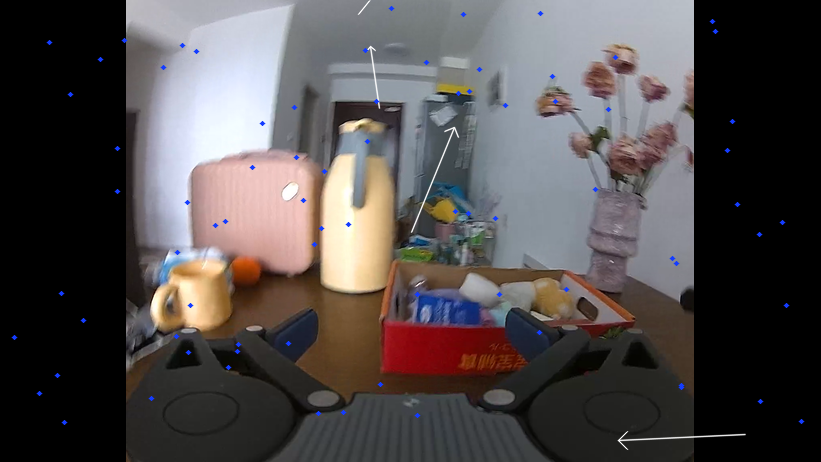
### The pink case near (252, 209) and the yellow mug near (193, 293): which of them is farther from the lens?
The pink case.

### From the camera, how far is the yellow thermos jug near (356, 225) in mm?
507 mm.

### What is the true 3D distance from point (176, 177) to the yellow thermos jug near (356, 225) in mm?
3138 mm.

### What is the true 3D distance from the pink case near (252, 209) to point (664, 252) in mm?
999 mm.

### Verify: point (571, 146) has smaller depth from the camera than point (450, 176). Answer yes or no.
Yes.

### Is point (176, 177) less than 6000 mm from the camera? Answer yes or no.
Yes.

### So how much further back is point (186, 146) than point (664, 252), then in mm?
1807 mm.

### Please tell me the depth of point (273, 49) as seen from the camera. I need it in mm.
2285 mm.

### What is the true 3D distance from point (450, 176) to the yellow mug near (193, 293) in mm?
2932 mm.

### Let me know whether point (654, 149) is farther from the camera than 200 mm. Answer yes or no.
Yes.

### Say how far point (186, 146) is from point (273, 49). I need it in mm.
1321 mm.

